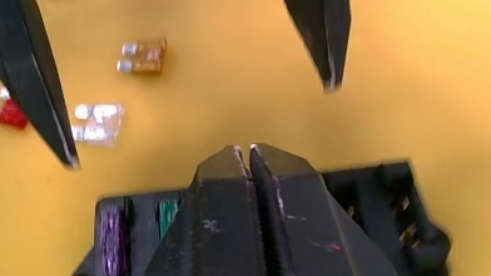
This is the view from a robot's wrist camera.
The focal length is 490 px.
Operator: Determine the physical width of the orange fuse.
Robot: 1.8 centimetres wide.
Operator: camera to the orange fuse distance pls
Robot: Estimated at 19.5 centimetres.
